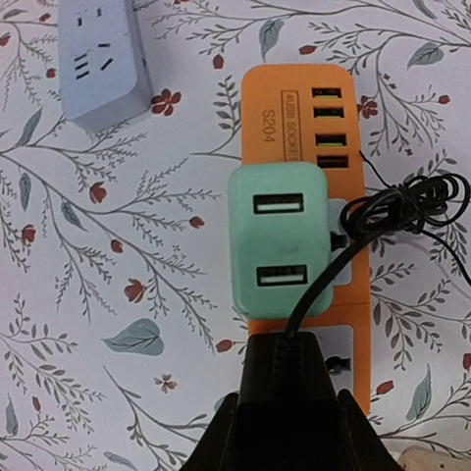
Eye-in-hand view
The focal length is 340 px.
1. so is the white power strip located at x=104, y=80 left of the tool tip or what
Yes.
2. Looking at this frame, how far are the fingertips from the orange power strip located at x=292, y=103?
It's 11 centimeters.
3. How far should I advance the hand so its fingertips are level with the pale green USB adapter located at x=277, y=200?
Around 3 centimeters to go.
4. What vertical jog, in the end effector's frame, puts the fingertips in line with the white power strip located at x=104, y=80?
It's 10 centimeters up.
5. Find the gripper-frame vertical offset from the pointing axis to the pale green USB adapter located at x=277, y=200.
Go 5 centimeters up.
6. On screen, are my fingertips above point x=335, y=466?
Yes.
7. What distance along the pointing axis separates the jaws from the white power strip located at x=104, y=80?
9 centimeters or so.
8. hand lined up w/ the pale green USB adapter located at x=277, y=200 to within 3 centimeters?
No.
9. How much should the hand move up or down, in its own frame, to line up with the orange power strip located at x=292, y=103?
The gripper should go 8 centimeters up.
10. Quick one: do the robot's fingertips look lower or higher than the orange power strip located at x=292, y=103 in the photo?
The robot's fingertips are lower in the photo.
